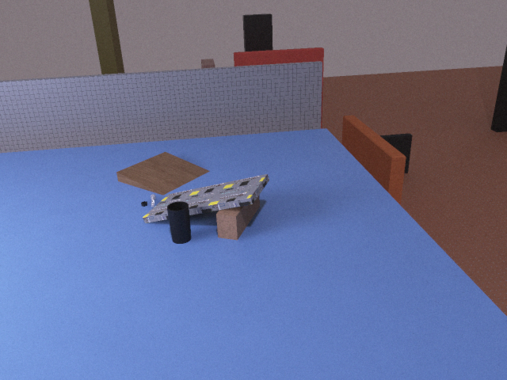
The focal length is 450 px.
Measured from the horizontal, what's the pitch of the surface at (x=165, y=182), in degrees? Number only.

9

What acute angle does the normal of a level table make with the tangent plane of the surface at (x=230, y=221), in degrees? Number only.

0

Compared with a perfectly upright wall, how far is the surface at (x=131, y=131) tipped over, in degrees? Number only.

0

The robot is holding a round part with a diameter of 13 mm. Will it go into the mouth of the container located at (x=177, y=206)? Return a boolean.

True

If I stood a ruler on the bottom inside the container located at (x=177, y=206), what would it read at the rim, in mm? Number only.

50

